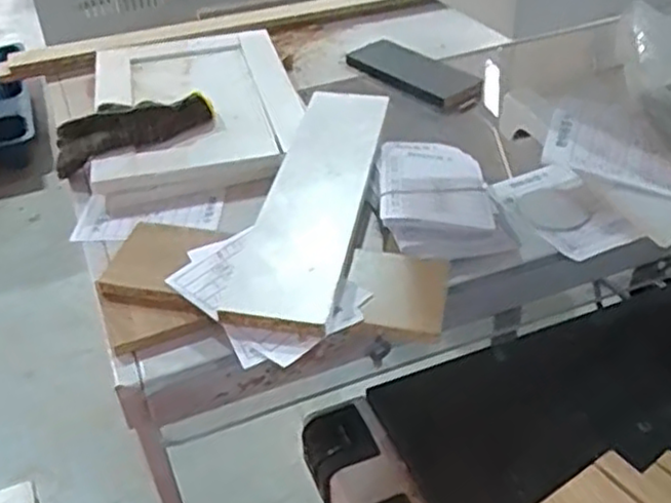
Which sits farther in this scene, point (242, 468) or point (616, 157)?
point (242, 468)

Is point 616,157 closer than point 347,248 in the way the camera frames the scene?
Yes

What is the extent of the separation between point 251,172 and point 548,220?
1.025 ft

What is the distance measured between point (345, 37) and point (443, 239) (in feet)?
1.721

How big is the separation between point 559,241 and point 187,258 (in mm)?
351

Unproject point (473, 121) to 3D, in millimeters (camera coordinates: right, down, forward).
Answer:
(171, -162, 918)

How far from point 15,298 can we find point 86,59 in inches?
55.99

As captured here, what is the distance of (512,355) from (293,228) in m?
0.259

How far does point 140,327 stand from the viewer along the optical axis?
0.622 meters

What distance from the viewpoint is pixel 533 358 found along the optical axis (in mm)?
746

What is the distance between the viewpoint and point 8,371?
1.990m

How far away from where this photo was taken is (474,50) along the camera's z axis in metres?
1.078

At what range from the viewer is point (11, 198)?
2687 millimetres

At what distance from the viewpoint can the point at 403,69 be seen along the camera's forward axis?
1004mm

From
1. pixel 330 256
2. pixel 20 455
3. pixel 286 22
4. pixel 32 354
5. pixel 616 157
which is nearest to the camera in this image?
pixel 616 157

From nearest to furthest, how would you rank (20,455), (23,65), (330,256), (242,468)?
(330,256), (23,65), (242,468), (20,455)

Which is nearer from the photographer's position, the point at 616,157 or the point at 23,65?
the point at 616,157

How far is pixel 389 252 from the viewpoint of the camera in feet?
2.220

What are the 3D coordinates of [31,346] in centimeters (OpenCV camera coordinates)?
(-85.4, 26.6, 205.5)

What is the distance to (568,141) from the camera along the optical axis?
1.946 feet

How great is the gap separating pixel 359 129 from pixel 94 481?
4.321 feet

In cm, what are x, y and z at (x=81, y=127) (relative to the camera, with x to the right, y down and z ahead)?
(-28.6, -13.9, 81.7)

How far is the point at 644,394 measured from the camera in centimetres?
70.2
